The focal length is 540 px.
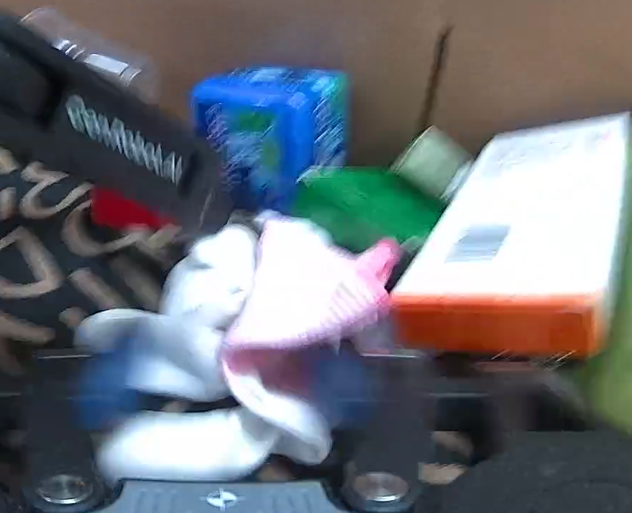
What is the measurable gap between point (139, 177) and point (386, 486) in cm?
6.6

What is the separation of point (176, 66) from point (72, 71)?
20.7 cm

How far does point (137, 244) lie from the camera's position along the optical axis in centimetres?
20.0

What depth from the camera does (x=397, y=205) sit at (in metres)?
0.217

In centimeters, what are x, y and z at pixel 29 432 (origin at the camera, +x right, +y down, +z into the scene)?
(-4.0, 2.6, 6.6)

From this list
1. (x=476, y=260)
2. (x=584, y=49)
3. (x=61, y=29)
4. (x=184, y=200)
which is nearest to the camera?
(x=184, y=200)

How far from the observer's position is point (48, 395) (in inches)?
3.00

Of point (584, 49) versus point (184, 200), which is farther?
point (584, 49)

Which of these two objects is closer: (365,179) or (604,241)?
(604,241)

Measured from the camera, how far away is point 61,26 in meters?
0.246

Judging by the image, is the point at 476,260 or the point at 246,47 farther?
the point at 246,47

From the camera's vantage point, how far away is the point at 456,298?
144mm

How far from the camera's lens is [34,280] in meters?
0.175

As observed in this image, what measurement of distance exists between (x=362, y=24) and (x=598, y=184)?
0.123 m

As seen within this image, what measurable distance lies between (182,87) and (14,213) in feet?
0.382

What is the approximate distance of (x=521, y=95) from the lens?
8.54 inches

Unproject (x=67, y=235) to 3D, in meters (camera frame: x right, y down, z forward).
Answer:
(-0.098, -0.007, 0.196)

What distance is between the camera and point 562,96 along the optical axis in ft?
0.690

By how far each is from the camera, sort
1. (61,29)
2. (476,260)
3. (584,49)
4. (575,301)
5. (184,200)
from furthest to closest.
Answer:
(61,29), (584,49), (476,260), (575,301), (184,200)

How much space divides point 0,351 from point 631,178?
0.236 metres

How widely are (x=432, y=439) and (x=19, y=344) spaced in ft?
0.448

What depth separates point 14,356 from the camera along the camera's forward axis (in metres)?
0.148

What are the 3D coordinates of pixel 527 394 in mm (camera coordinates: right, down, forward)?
(37, 24, 86)
